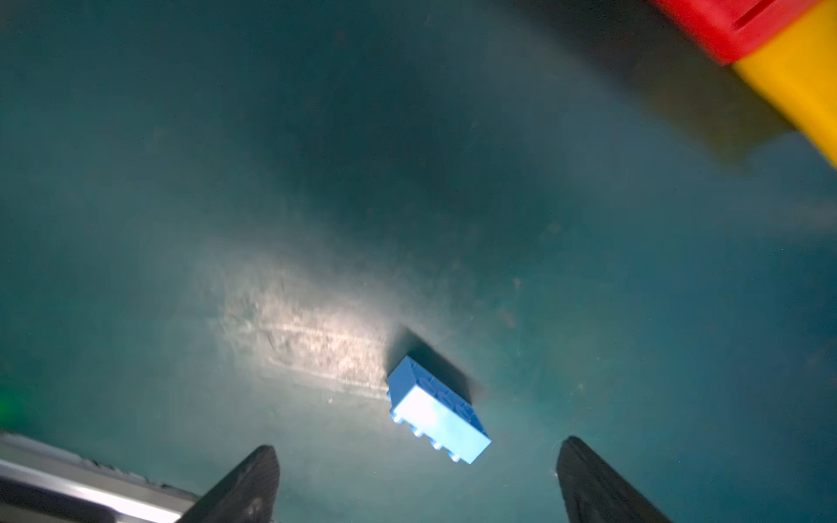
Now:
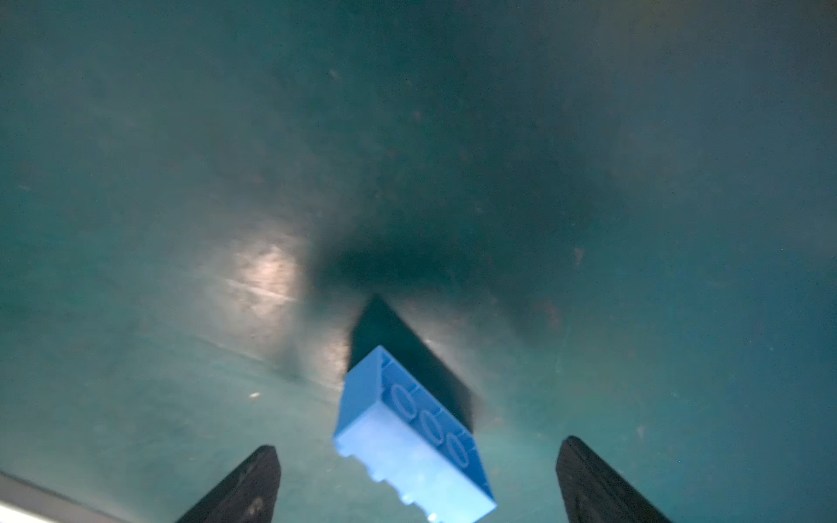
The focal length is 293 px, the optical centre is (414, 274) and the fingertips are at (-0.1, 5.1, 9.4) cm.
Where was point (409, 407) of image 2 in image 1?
[431, 389]
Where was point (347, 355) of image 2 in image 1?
[386, 366]
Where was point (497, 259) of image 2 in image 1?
[470, 292]
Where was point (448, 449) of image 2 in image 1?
[458, 412]
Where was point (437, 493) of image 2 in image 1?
[455, 437]
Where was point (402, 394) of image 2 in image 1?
[425, 383]
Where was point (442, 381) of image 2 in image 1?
[447, 373]
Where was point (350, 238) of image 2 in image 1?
[383, 294]
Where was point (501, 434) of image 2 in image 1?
[491, 402]
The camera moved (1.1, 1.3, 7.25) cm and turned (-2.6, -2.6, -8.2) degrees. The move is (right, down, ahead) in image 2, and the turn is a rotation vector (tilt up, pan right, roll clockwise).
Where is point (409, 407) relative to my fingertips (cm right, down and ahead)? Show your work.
In image 1: (431, 389)
Lens distortion: small, but non-square pixels can throw off triangulation
Depth ≈ 10.1 cm
Right of the camera ≈ -0.2 cm
Down from the camera ≈ 4.3 cm
Offset = (right, down, depth) - fingertips = (-0.2, 4.3, 10.1) - (-0.1, 5.1, 9.4) = (-0.1, -0.8, 0.7) cm
If I closed now, would that point be between the fingertips? maybe
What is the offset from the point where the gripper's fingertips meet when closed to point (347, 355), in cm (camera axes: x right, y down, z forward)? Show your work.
In image 1: (386, 366)
Lens distortion: small
Corrected for the turn = (386, 366) rotated by (2.6, 2.6, 8.2) degrees = (388, 347)
Disparity in x = 388 - 347 = 41 px
Pixels from centre = 388 - 414 = -26 px
Depth = (focal length * move right - pixels from centre * move ahead) / disparity = (293 * 1.1 - (-26) * 7.25) / 41 = (322.3 - (-188.5)) / 41 = 510.8 / 41 = 12.5 cm
Right of the camera ≈ -2.8 cm
Down from the camera ≈ 3.2 cm
Offset = (right, down, depth) - fingertips = (-2.8, 3.2, 12.5) - (-0.1, 5.1, 9.4) = (-2.7, -1.9, 3.1) cm
If I closed now, would that point be between the fingertips? no
